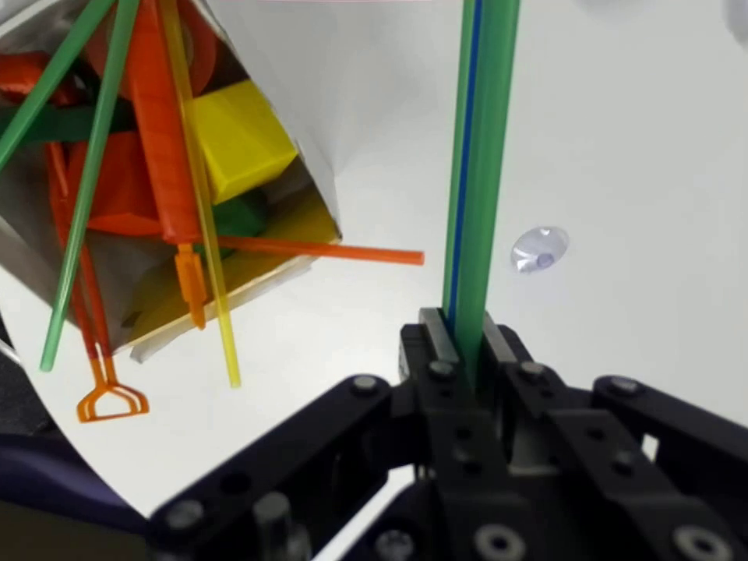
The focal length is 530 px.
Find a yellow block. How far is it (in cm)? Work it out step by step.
Location: (241, 140)
Edges: (203, 151), (280, 124)
Apparent size = √((280 - 203)² + (151 - 124)²) = 82 px
Actual size ≈ 4.6 cm
Depth = focal length · actual size / apparent size = 530 · 4.6 / 82 = 29.7 cm
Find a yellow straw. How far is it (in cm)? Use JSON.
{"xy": [223, 319], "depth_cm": 33.2}
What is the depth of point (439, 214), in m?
0.42
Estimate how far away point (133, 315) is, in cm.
37.5
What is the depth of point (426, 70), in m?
0.36
